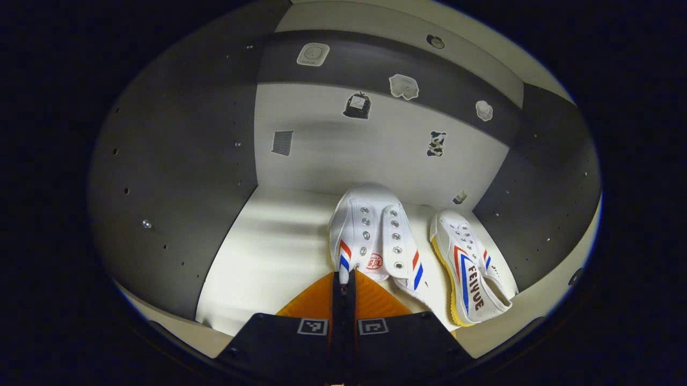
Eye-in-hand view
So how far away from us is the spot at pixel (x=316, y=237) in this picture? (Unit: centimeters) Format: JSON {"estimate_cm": 23.4}
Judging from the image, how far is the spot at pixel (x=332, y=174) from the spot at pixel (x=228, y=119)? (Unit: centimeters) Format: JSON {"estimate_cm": 19.7}
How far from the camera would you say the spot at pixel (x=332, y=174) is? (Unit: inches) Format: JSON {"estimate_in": 11.8}
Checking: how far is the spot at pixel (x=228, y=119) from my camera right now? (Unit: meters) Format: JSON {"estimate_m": 0.154}
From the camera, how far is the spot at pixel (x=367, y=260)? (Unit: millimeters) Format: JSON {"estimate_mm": 159}
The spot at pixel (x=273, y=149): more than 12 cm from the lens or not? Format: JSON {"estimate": true}
